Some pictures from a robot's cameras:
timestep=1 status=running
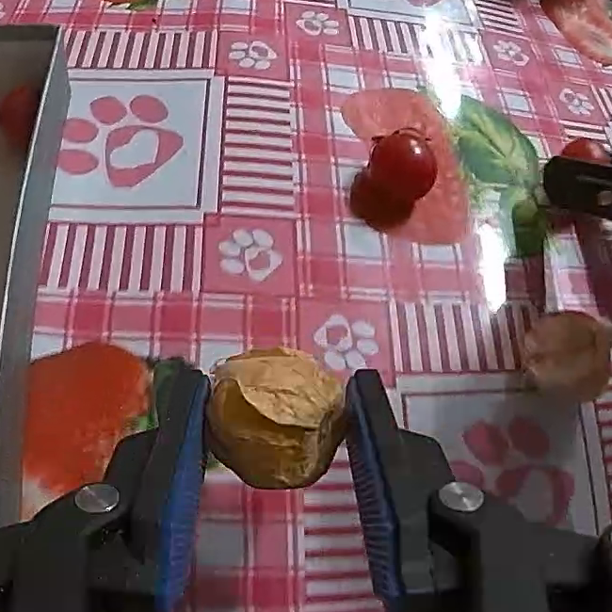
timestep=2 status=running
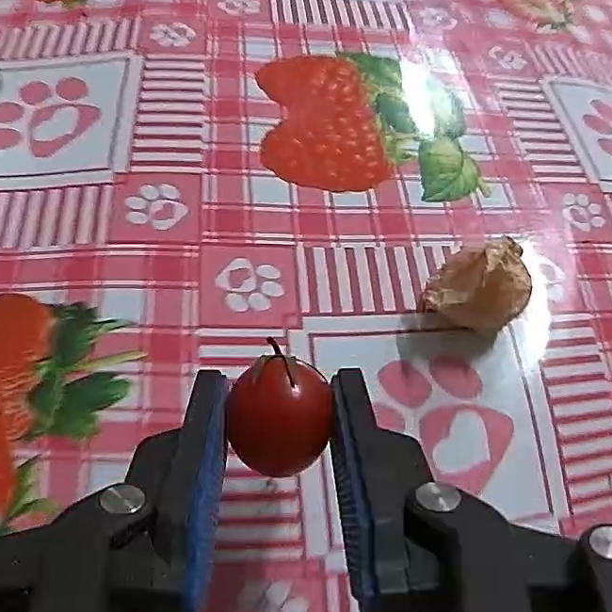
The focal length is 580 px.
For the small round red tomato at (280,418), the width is 0.023 m.
